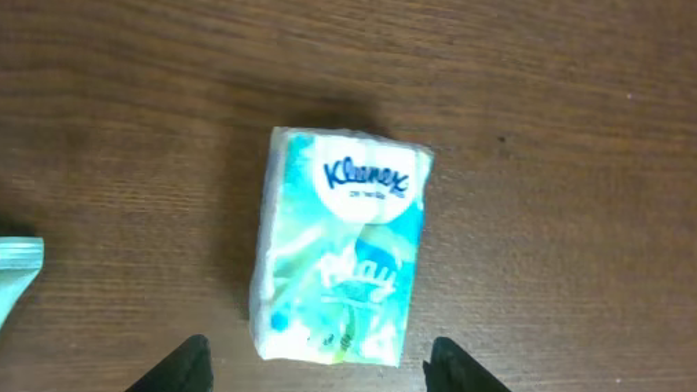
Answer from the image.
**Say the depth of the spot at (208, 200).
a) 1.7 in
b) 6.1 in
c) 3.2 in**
b) 6.1 in

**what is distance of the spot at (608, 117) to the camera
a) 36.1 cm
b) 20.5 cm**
b) 20.5 cm

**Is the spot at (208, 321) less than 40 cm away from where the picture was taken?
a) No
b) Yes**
b) Yes

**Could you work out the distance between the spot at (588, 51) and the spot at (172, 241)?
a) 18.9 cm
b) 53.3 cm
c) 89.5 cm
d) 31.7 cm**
a) 18.9 cm

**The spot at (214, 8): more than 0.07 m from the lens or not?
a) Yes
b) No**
a) Yes

